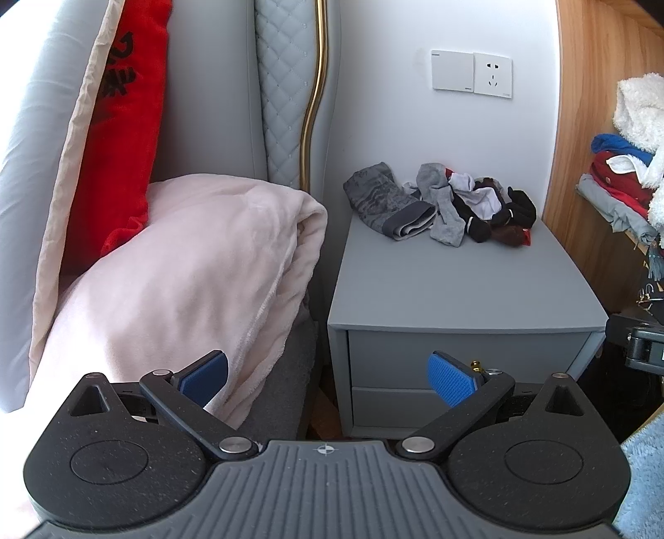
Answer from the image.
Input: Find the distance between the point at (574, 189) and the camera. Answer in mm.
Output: 540 millimetres.
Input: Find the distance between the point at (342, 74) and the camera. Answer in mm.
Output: 540 millimetres.
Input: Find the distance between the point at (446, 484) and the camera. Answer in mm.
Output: 49 millimetres.
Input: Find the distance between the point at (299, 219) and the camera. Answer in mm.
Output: 458 millimetres.
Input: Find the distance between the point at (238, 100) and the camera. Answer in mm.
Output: 439 millimetres.
